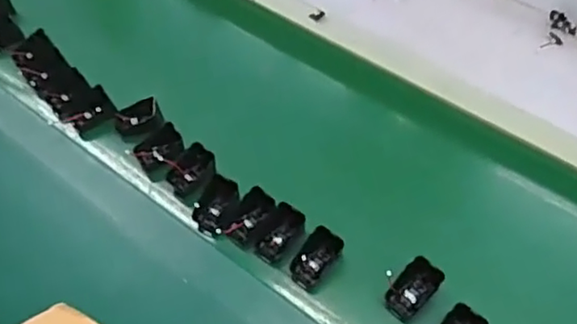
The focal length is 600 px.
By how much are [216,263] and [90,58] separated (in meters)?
0.477

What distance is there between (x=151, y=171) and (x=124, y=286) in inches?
6.60

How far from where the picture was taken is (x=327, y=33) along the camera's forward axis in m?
1.018

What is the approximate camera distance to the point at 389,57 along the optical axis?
966 millimetres

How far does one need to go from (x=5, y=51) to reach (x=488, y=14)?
2.658 ft

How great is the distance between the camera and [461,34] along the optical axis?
3.437 ft

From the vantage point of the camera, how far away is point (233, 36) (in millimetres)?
1020

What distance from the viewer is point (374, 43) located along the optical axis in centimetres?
98.1

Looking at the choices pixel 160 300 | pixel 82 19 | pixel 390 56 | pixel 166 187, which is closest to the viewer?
pixel 160 300

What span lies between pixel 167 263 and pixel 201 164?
146mm

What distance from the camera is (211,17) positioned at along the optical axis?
3.509 feet

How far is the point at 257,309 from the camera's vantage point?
0.722m

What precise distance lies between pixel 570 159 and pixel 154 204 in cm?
57.9

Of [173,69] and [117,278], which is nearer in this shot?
[117,278]

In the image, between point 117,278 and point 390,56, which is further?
point 390,56

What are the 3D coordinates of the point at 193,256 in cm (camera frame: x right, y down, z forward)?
(-12.2, 12.1, 77.2)

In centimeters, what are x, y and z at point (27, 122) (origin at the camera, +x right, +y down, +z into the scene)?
(-38.8, -5.8, 90.8)

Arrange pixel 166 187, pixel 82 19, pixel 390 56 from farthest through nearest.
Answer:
pixel 82 19 > pixel 390 56 > pixel 166 187

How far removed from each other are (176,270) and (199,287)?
39mm

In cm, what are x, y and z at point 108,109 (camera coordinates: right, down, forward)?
(-26.8, -7.8, 90.8)

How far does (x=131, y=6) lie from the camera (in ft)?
3.717

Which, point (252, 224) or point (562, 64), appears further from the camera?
point (562, 64)

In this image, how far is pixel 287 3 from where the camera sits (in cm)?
107.3
